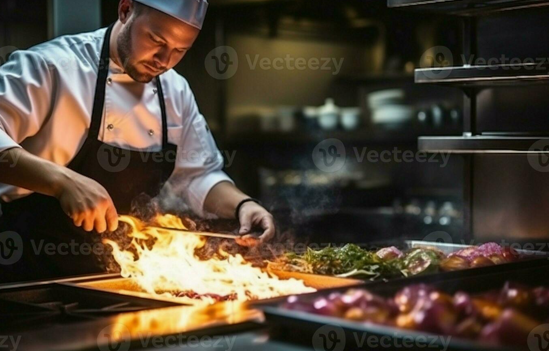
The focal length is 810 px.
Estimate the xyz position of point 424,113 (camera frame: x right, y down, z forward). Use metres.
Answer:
(1.14, -0.47, 6.14)

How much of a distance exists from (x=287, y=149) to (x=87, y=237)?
413 centimetres

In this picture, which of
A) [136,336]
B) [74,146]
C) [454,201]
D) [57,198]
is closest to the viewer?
[136,336]

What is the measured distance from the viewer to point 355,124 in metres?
6.66

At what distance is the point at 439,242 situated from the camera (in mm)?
3597

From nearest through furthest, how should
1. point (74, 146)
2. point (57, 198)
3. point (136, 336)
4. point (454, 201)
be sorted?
point (136, 336) → point (57, 198) → point (74, 146) → point (454, 201)

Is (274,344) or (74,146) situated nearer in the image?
(274,344)

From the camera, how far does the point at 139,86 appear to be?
345 cm

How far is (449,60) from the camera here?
21.3 feet

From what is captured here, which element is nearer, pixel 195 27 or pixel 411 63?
pixel 195 27

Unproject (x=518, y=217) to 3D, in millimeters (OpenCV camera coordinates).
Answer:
(1044, 180, 3475)

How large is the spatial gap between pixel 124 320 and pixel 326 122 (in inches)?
197

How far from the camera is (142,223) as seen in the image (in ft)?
9.95

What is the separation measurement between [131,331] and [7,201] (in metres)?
1.75

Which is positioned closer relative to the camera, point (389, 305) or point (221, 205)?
point (389, 305)

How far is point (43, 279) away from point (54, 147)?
2.35 ft

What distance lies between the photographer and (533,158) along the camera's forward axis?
342 cm

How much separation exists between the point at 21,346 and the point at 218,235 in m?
1.33

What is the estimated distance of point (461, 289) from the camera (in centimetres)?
251

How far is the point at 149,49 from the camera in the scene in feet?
10.4

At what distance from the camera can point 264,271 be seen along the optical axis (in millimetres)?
2902

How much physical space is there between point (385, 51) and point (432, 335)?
17.9 ft

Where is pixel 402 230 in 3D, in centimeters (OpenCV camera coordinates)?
(98, 42, 622)
